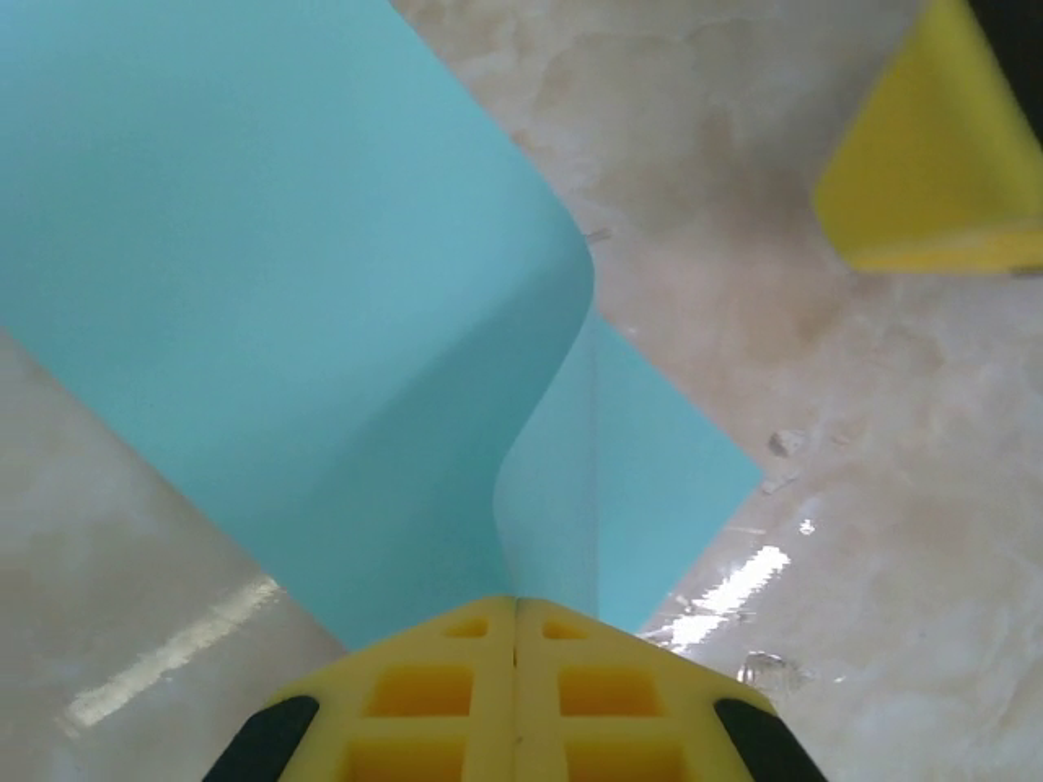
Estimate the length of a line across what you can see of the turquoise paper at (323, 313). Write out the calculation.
Real size ~ 11.2 cm
Opposite edges: (166, 476), (500, 132)
Apparent size = sqrt((500 - 166)**2 + (476 - 132)**2) = 479 px
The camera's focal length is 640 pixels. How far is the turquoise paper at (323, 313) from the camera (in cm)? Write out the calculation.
Distance = focal length * real size / apparent size = 640 * 11.2 / 479 = 15.0 cm
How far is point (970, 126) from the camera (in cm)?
7.8
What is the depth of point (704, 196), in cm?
16.4
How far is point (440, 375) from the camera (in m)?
0.150
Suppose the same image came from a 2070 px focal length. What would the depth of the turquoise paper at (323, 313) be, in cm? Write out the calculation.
Distance = focal length * real size / apparent size = 2070 * 11.2 / 479 = 48.4 cm
